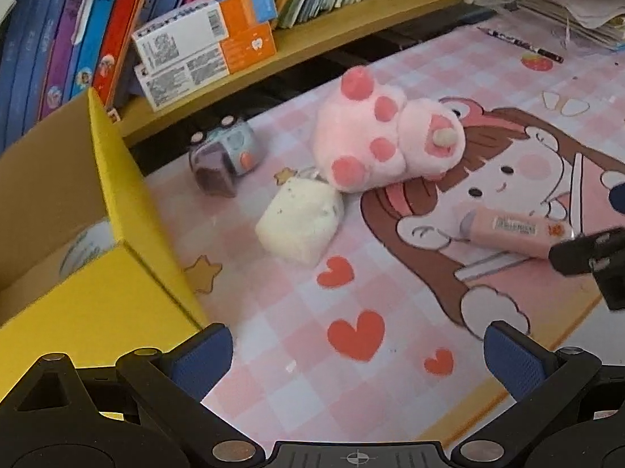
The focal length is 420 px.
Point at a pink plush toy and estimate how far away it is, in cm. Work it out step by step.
Position in the image: (387, 134)
Edges: (317, 114), (445, 170)
Size in the image = √((445 − 317)² + (170 − 114)²) = 140 px
Real size ≈ 9.8 cm
Depth = focal length × real size / size in the image = 420 × 9.8 / 140 = 29.4 cm
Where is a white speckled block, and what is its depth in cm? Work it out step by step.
Position in the image: (302, 219)
Edges: (279, 256), (325, 180)
Size in the image = √((325 − 279)² + (256 − 180)²) = 89 px
Real size ≈ 6.1 cm
Depth = focal length × real size / size in the image = 420 × 6.1 / 89 = 28.8 cm
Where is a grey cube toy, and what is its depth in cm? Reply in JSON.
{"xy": [226, 159], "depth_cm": 33.2}
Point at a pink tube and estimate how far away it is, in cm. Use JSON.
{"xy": [517, 231], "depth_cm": 25.6}
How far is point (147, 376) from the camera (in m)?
0.08
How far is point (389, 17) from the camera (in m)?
0.46
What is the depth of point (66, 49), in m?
0.33
